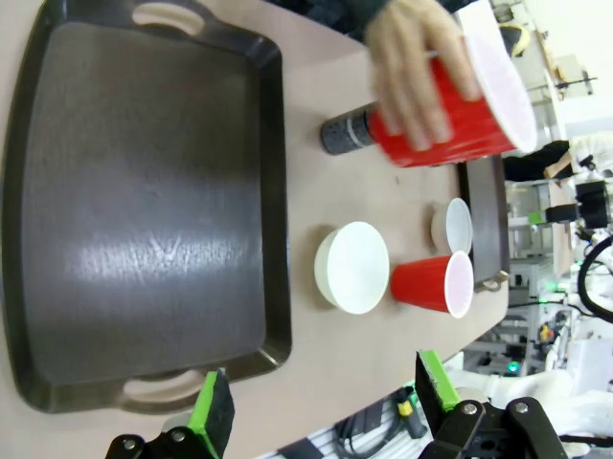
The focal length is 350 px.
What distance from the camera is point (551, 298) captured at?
1.989 metres

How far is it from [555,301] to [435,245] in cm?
210.6

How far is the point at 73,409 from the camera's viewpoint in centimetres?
23.9

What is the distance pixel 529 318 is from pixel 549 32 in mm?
3637

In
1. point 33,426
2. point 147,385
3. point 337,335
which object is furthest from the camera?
point 337,335

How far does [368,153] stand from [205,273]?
12.47 inches

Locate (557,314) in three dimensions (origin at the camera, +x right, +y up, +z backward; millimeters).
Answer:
(1988, -594, -2102)

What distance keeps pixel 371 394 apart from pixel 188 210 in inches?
15.55

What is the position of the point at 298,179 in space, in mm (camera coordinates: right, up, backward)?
(-1, 73, -437)

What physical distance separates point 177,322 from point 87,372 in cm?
10.6

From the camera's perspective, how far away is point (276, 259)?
39.8 centimetres

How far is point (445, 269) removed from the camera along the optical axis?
45.1 centimetres

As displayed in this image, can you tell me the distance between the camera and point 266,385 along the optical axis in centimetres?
39.9

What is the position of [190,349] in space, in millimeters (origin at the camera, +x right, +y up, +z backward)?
(-113, -117, -336)

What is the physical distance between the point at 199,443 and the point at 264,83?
406 mm

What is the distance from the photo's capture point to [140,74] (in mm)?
309

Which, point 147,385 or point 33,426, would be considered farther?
point 147,385

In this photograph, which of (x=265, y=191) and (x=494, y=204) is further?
(x=494, y=204)

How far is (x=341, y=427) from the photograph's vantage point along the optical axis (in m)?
0.673

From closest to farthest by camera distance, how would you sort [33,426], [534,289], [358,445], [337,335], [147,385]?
[33,426], [147,385], [337,335], [358,445], [534,289]

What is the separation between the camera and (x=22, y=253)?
9.07 inches

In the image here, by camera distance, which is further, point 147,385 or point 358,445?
point 358,445

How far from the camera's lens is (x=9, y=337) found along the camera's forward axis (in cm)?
21.1
